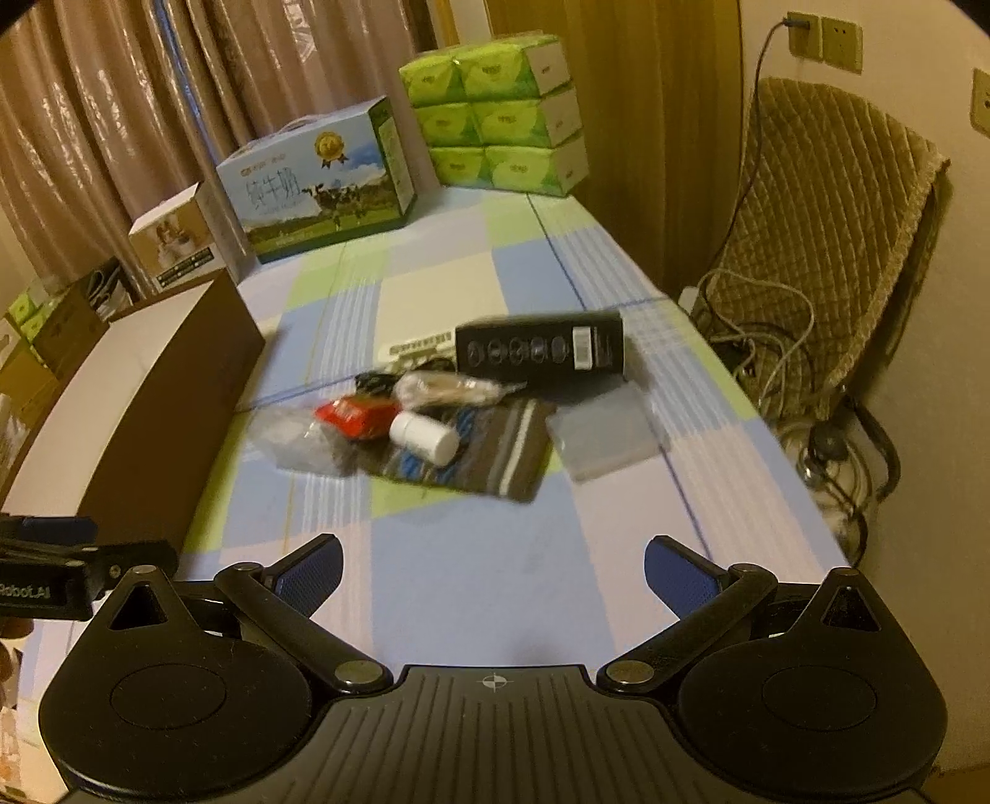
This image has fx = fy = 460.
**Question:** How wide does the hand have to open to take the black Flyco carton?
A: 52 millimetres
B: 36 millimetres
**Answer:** A

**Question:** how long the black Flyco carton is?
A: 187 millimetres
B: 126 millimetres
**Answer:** B

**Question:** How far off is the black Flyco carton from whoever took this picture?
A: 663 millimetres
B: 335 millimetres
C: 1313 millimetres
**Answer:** B

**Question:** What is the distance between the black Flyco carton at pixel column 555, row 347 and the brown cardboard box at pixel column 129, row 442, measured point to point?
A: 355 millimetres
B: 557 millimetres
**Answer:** A

